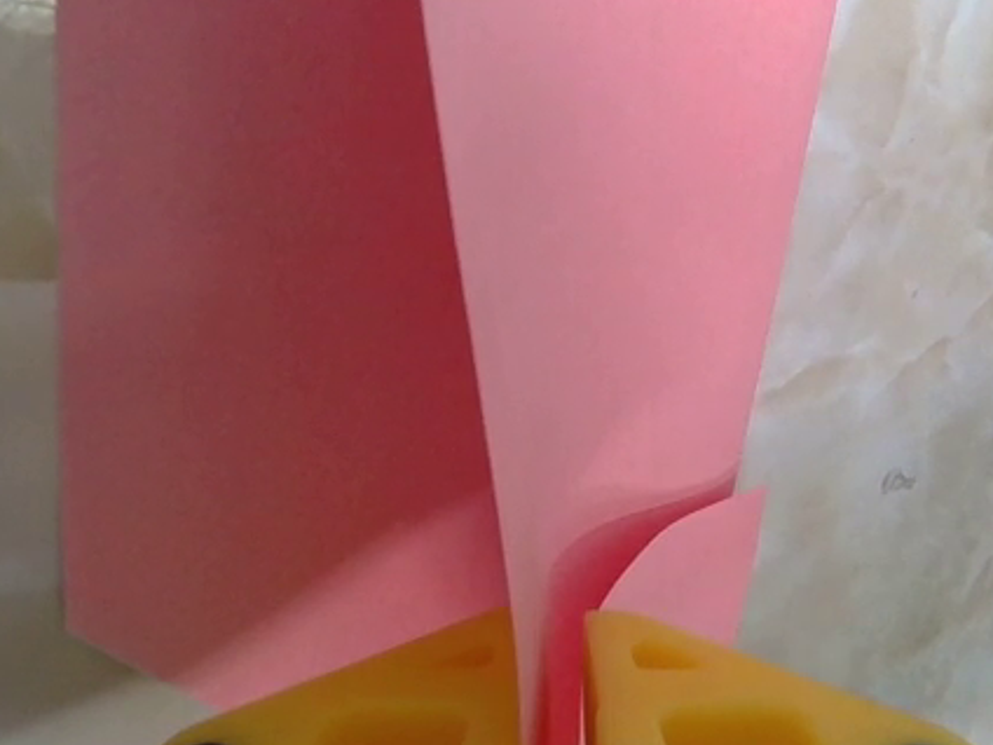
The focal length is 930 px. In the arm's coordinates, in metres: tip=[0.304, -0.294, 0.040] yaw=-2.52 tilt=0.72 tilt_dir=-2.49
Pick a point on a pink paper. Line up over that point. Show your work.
Pink paper: pixel (279, 516)
Where the gripper would land: (442, 545)
Offset right in the image ≈ -0.018 m
Offset up in the image ≈ 0.012 m
Image right, in the arm's axes = (cos(yaw), sin(yaw)) = (cos(-2.52), sin(-2.52)) = (-0.813, -0.582)
Image up, in the arm's axes = (-sin(yaw), cos(yaw)) = (0.582, -0.813)
Move = offset right * image right + offset up * image up = -0.018 * (-0.813, -0.582) + 0.012 * (0.582, -0.813) = (0.022, 0.001) m
Target = tip + move = (0.304, -0.294) + (0.022, 0.001) = (0.326, -0.293) m
Length of the move = sqrt(0.022^2 + 0.001^2) = 0.022 m
Lined up already (within 0.02 m)? 0.022 >= 0.02, so no
